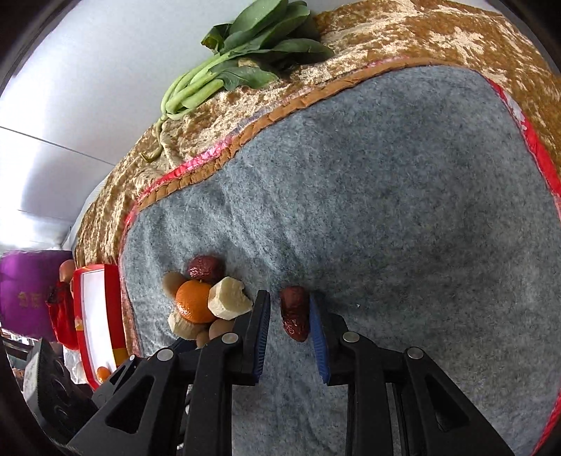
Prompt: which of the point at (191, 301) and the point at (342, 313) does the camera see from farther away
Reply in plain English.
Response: Comparing the point at (342, 313) and the point at (191, 301), the more distant object is the point at (191, 301).

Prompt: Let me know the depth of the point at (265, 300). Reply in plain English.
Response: The point at (265, 300) has a depth from the camera of 107 mm.

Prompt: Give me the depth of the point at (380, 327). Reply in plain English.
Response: The point at (380, 327) sits 101 mm from the camera.

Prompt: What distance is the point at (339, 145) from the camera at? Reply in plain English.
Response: The point at (339, 145) is at a depth of 108 mm.

